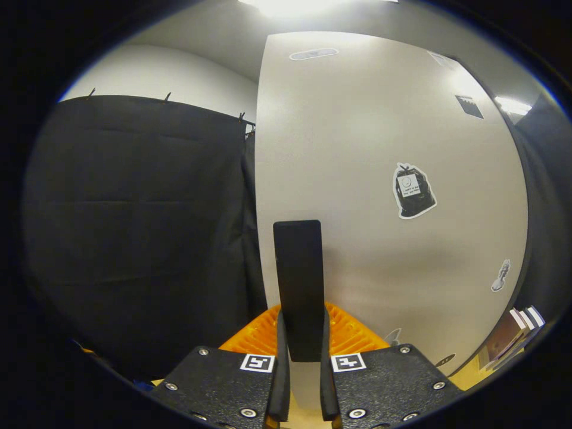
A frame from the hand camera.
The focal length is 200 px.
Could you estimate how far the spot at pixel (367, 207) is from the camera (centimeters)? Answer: 15.4 cm
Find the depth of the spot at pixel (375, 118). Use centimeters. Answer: 14.9 cm
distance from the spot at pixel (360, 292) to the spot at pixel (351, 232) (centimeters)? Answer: 6.6 cm
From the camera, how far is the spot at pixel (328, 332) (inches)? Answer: 4.0 in
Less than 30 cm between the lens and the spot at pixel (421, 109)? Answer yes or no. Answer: yes
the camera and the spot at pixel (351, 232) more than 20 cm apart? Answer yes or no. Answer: no
